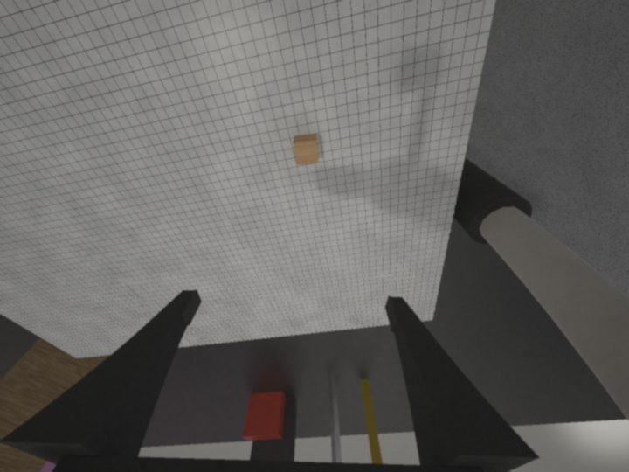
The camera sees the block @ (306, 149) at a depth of 11.4 inches.
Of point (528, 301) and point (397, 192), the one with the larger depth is point (528, 301).
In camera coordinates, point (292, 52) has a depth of 10.1 inches.
